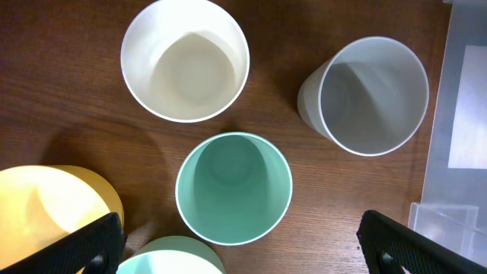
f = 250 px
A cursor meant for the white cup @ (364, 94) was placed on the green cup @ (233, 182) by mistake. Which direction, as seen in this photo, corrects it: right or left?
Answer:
Right.
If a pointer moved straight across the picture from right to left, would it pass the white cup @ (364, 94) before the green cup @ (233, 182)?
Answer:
Yes.
